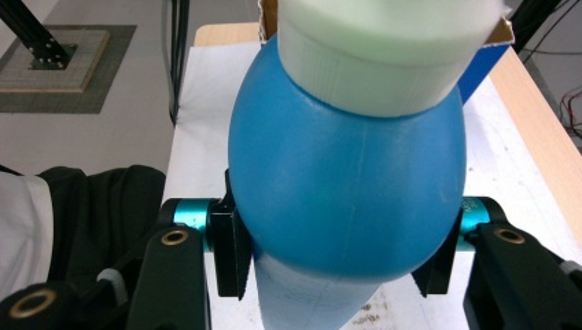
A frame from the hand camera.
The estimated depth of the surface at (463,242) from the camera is 74mm.
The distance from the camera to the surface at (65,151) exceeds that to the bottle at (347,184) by 1212mm.
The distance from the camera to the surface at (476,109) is 456mm.
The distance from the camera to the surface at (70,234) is 357mm.
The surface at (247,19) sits 1687mm from the camera.
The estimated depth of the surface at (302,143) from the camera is 49mm.
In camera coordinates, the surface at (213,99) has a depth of 470mm.
